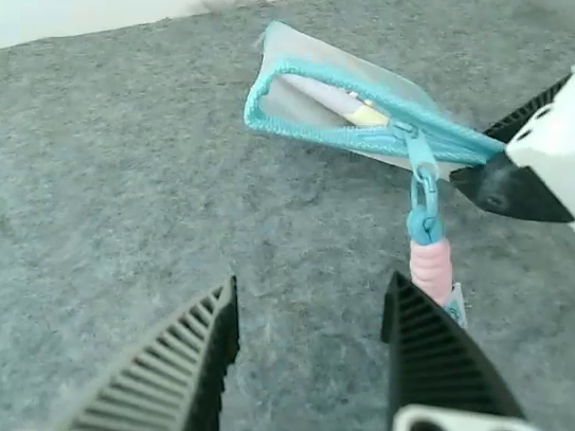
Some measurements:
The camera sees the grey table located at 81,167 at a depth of 33 cm.
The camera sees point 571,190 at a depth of 14 cm.
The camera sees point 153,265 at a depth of 28 cm.
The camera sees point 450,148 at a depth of 18 cm.
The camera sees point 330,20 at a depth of 42 cm.
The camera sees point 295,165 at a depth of 32 cm.
